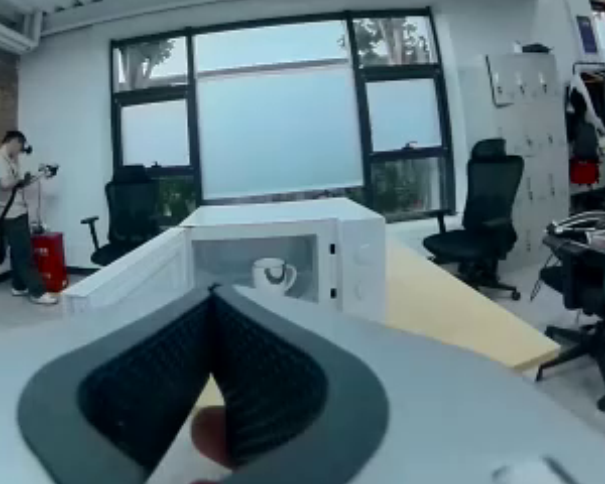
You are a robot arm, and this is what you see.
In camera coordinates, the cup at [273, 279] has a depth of 29.0 inches.
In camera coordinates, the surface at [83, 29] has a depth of 81.7 inches.
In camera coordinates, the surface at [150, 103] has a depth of 102.8 inches.
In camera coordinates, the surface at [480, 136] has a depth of 99.8 inches.
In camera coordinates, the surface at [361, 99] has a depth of 108.7 inches.
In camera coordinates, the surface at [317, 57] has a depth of 103.5 inches.
